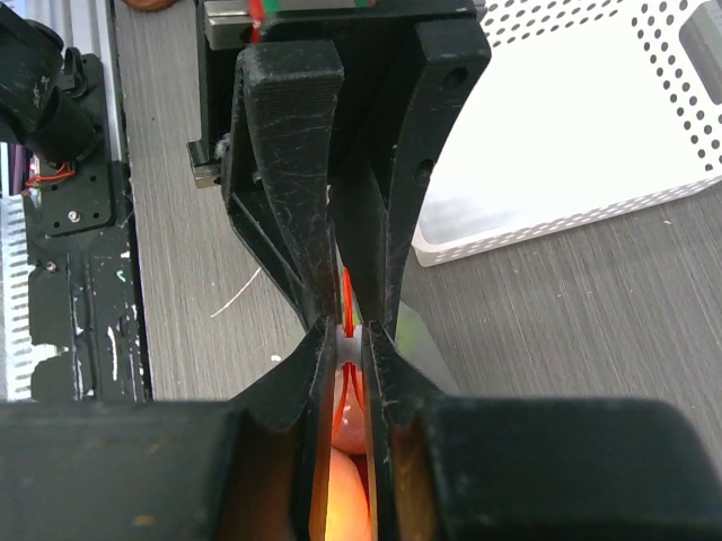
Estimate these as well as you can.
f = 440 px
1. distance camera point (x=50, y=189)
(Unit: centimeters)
43.6 centimeters.
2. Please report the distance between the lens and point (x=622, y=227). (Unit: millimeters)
403 millimeters.
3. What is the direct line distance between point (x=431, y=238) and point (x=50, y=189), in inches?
14.9 inches.
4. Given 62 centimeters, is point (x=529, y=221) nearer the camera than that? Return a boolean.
True
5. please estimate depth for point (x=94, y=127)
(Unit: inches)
17.3 inches.
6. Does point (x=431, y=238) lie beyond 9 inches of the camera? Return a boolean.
True
